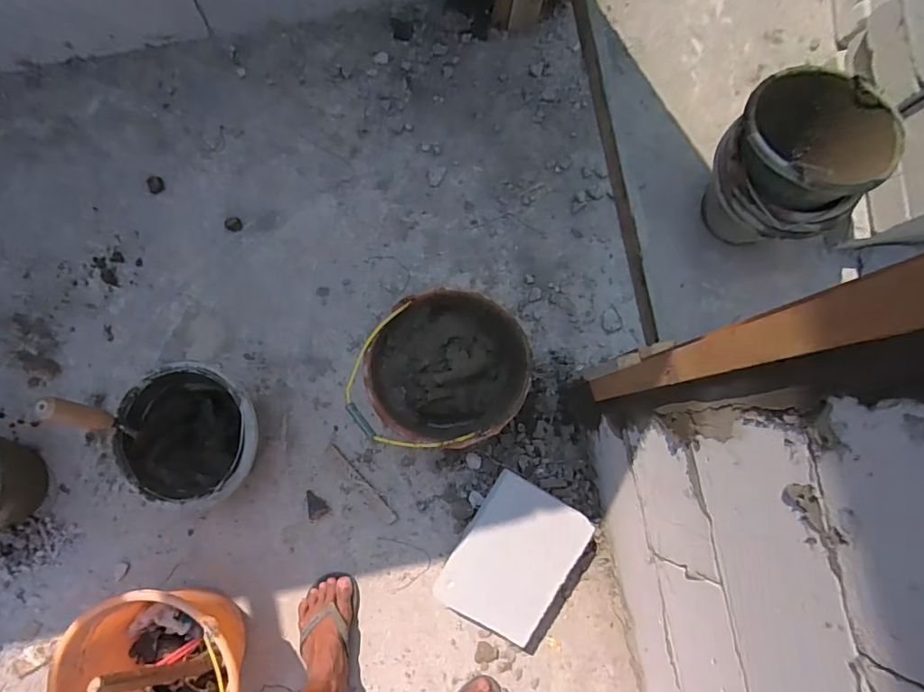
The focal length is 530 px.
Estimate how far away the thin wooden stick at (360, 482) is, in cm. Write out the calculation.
Endpoints: (329, 446), (396, 521)
Physical span ~ 21.1 cm
Span in pixels = sqrt((396 - 329)**2 + (521 - 446)**2) = 101 px
Depth = focal length * physical span / span in pixels = 530 * 21.1 / 101 = 110.7 cm
